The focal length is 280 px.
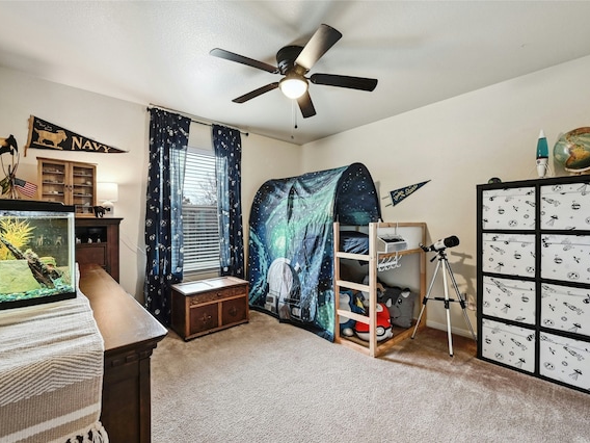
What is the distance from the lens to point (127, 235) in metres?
3.01

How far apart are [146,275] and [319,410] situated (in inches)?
89.5

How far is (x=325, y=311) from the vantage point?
2.89m

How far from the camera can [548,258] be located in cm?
211

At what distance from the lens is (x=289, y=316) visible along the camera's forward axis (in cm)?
325

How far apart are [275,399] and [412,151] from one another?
2.93m

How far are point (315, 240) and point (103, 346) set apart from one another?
92.3 inches

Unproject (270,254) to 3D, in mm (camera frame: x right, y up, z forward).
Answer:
(-316, -424, 3561)

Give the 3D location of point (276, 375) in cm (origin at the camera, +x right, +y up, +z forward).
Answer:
(-14, -123, 219)

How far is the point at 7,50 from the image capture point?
2.14m

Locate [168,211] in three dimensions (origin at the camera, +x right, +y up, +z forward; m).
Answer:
(-1.46, 0.11, 3.17)

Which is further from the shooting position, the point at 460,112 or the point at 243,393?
the point at 460,112

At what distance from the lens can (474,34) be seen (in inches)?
77.5

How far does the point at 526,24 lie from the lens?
1882 mm

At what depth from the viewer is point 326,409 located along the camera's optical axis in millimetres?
1810

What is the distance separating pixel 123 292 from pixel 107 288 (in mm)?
142

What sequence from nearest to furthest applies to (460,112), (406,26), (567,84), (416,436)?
(416,436) < (406,26) < (567,84) < (460,112)

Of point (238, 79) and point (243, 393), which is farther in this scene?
point (238, 79)

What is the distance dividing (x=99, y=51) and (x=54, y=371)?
7.93ft

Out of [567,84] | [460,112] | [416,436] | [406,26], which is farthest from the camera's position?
[460,112]

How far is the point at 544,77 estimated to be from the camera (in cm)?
245

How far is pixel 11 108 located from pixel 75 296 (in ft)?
8.05

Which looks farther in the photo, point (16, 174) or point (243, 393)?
point (16, 174)
